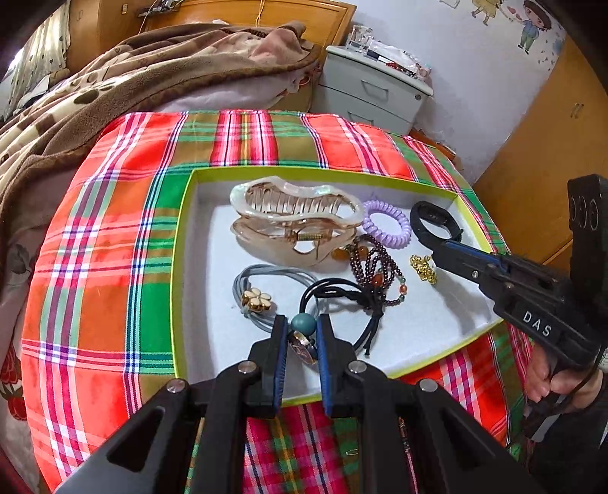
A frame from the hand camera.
> The pearly translucent toothed hair clip located at x=281, y=213 narrower than 40 mm? Reply YES or NO.
NO
> In which direction, left or right, would the plaid cloth located at x=157, y=149 need to slide to be horizontally centred in this wrist-camera image?
right
> To get to the plaid cloth located at x=157, y=149, must the pearly translucent toothed hair clip located at x=281, y=213 move right or left in the picture?
left
